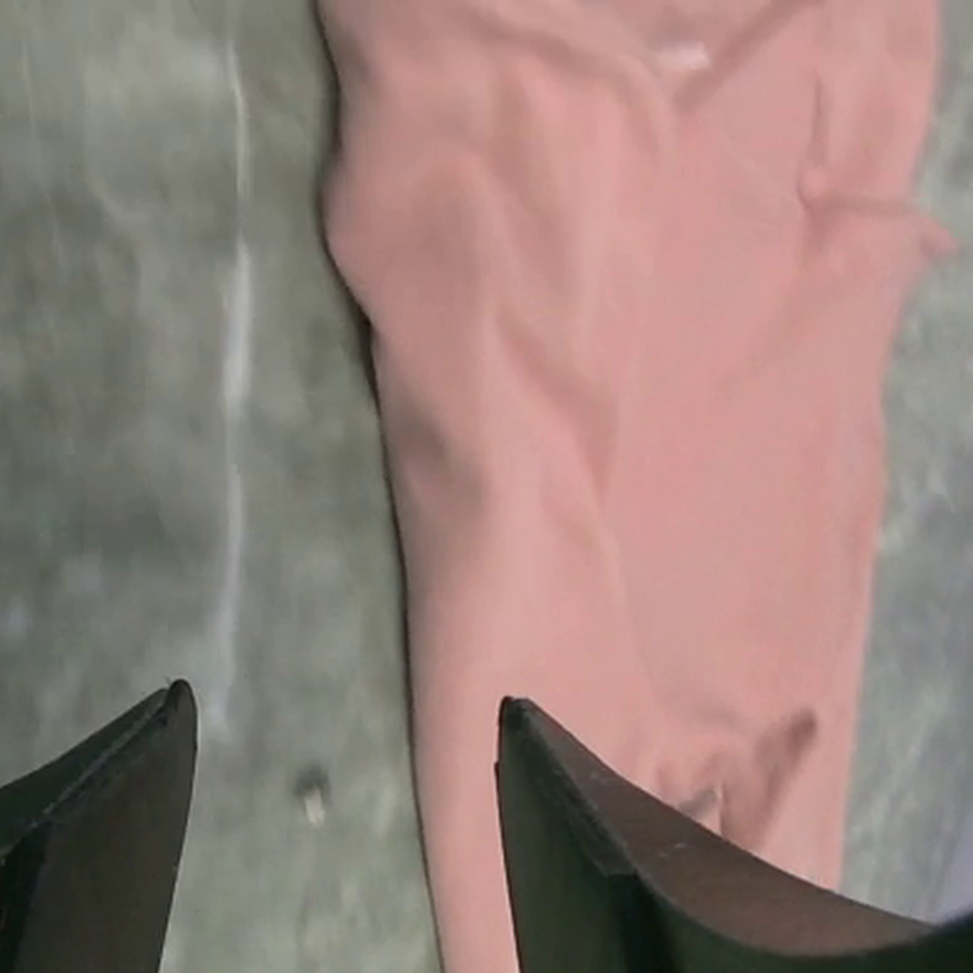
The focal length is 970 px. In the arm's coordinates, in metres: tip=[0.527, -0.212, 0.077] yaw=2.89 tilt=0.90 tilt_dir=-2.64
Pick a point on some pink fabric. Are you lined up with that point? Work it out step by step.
Pink fabric: pixel (628, 240)
Spot straight below the gripper: (150, 616)
Gap right in the image: about 0.111 m
Gap up in the image: about 0.073 m
Image right, in the arm's axes = (cos(yaw), sin(yaw)) = (cos(2.89), sin(2.89)) = (-0.969, 0.249)
Image up, in the arm's axes = (-sin(yaw), cos(yaw)) = (-0.249, -0.969)
Move = gap right * image right + gap up * image up = 0.111 * (-0.969, 0.249) + 0.073 * (-0.249, -0.969) = (-0.126, -0.043) m
Target = tip + move = (0.527, -0.212) + (-0.126, -0.043) = (0.401, -0.255) m
Distance to move = sqrt((-0.126)^2 + (-0.043)^2) = 0.133 m
Lined up (within 0.02 m)? 0.133 >= 0.02, so no
